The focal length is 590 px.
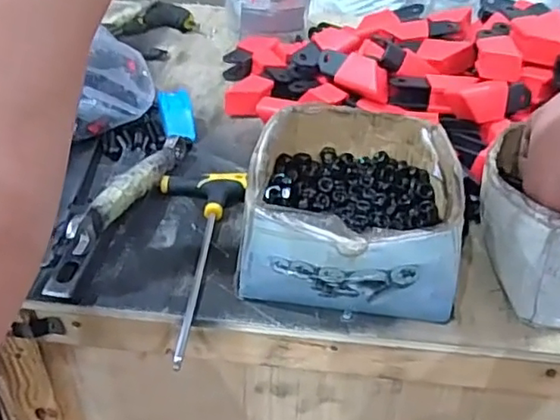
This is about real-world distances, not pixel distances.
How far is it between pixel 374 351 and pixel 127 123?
0.311m

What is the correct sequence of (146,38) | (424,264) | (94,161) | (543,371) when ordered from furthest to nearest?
(146,38)
(94,161)
(543,371)
(424,264)

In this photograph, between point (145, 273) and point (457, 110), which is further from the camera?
point (457, 110)

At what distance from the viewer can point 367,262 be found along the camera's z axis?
0.344 m

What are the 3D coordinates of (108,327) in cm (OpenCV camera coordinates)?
(-11.9, 8.2, 40.8)

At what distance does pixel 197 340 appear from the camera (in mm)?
403

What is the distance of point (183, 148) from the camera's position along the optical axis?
545 mm

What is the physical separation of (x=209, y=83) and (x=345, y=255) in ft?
1.311

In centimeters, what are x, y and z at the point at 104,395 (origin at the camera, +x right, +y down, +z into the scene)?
(-14.4, 15.2, 48.3)

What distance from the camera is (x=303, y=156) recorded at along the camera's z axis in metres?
0.481

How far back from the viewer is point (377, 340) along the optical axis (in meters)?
0.382

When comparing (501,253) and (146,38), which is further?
(146,38)

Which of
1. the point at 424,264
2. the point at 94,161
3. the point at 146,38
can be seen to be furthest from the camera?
the point at 146,38

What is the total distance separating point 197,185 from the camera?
0.491 m

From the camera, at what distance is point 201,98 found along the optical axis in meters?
0.650

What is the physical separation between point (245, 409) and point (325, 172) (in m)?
0.200

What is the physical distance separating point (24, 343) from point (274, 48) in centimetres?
44.1

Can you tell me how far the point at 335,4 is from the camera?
86.27 inches

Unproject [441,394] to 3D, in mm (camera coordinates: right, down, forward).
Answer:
(117, 134, 435)

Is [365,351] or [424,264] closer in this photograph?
[424,264]

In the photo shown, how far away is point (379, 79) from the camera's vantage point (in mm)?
577

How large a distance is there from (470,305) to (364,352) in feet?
0.260

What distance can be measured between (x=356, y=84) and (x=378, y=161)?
0.137m
